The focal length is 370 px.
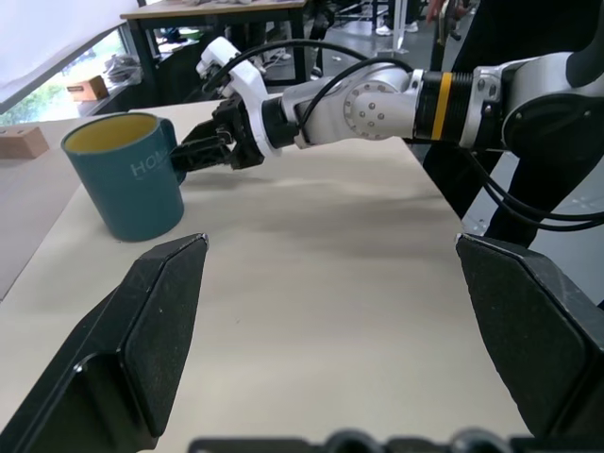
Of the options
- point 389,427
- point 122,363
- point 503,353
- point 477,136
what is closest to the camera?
point 122,363

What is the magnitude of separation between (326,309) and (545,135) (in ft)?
0.670

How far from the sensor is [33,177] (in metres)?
0.466

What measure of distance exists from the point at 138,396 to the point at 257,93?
0.320 m

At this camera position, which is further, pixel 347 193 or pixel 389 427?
pixel 347 193

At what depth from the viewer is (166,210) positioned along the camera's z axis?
339mm

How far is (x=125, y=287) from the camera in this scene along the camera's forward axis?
6.9 cm

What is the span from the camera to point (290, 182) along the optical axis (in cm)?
40.5

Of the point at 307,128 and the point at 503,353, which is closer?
the point at 503,353

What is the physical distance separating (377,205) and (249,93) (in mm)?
159

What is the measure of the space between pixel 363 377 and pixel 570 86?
23.9 cm

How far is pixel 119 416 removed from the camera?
0.062 m

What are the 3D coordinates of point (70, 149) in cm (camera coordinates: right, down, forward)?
(-19.0, -6.4, 30.2)

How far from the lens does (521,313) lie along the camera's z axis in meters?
0.073

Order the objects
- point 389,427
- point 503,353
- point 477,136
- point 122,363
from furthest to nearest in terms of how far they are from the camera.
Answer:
1. point 477,136
2. point 389,427
3. point 503,353
4. point 122,363

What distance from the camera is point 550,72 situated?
0.858 ft

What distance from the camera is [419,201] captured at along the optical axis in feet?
1.190

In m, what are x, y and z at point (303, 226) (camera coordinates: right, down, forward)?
(0.001, -0.001, 0.343)

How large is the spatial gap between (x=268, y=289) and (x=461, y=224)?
0.181 meters

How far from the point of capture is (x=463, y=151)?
1.082ft

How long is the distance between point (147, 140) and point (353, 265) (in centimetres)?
19.3

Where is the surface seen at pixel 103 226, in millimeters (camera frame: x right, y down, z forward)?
(-199, -2, 371)
